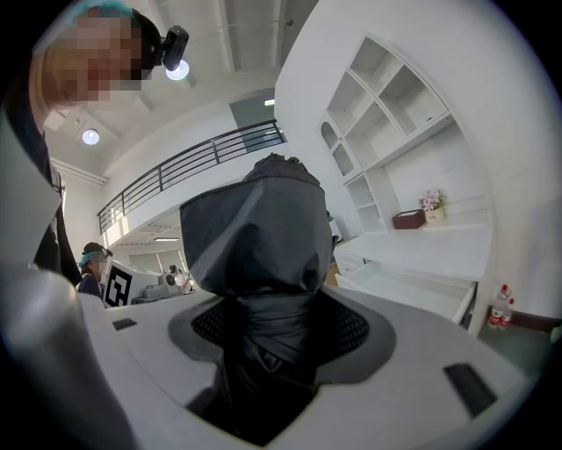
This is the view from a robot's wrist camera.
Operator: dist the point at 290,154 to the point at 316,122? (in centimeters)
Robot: 122.3
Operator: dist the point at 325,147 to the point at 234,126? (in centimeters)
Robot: 294.4
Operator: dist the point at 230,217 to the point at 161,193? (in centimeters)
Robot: 345.4
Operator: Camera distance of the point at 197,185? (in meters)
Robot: 2.371
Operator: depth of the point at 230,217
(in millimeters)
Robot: 78
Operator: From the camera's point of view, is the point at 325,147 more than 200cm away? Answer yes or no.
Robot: no
